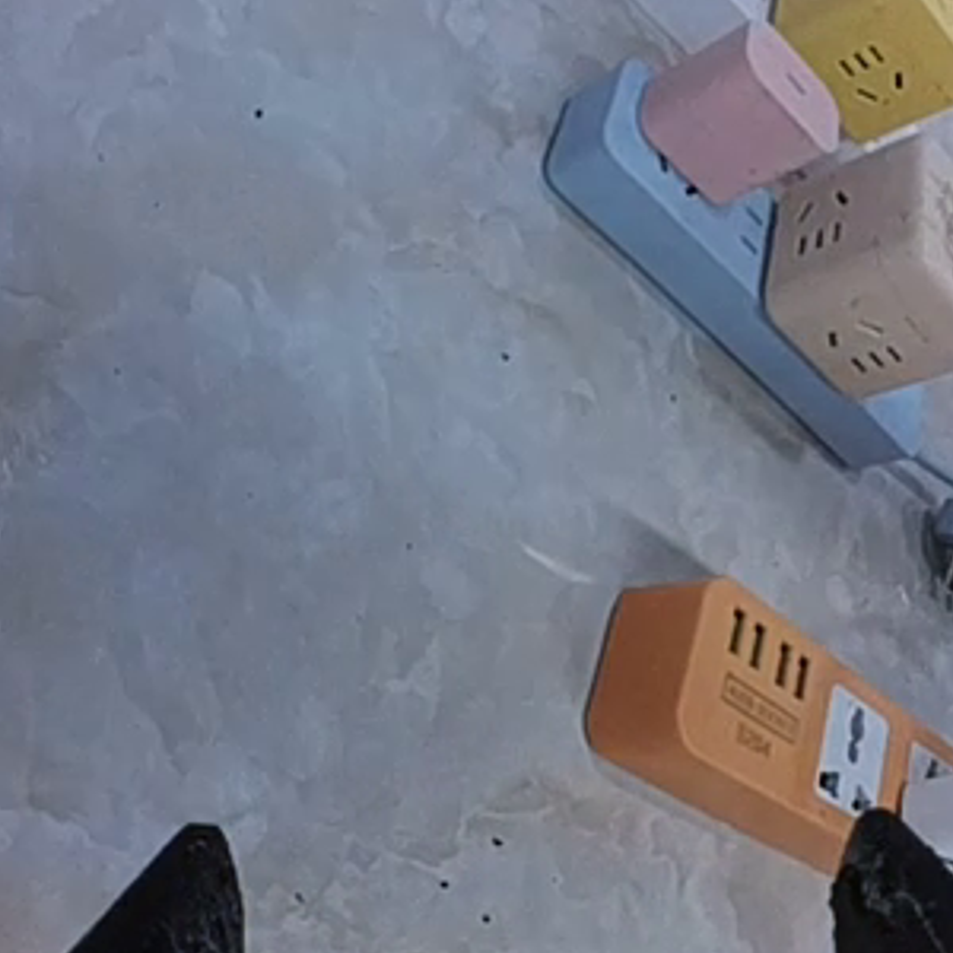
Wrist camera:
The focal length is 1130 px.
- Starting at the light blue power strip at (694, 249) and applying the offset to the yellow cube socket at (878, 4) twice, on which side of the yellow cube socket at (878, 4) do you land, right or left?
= right
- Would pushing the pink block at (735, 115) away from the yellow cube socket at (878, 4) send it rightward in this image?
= no
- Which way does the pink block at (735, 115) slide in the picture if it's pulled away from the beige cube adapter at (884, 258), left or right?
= left
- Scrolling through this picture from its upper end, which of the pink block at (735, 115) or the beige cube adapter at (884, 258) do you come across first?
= the pink block
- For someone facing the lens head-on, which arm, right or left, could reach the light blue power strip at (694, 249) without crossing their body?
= left
